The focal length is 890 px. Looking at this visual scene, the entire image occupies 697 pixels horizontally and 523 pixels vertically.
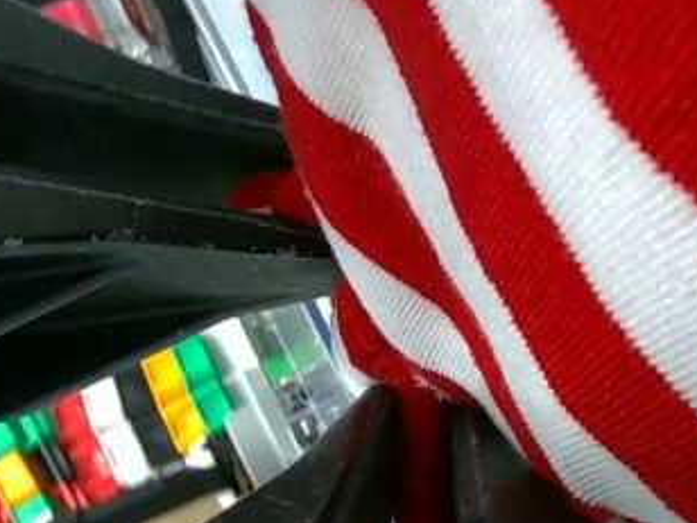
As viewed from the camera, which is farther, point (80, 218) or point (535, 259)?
point (80, 218)

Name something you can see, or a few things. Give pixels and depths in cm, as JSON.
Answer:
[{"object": "socks", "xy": [433, 501], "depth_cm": 12.8}]

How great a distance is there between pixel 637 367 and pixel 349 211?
48mm

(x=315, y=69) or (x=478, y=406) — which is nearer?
(x=315, y=69)

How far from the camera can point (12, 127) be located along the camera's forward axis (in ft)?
0.439

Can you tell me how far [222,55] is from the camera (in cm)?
29.8

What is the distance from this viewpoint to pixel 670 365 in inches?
2.54

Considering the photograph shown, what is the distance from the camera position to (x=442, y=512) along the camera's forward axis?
0.418ft

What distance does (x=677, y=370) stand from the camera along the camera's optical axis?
0.064 metres

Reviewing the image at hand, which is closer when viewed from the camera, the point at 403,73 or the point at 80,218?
the point at 403,73

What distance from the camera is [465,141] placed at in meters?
0.077

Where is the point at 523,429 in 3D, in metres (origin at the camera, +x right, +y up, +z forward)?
(0.019, -0.018, 0.095)

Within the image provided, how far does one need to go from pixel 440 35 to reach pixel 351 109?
0.025m

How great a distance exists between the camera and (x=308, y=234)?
0.136 meters

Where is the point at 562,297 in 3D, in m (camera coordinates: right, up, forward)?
(0.018, -0.003, 0.072)

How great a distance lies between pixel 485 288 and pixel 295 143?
0.034 metres

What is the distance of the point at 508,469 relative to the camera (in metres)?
0.102

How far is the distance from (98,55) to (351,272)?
5.0 cm
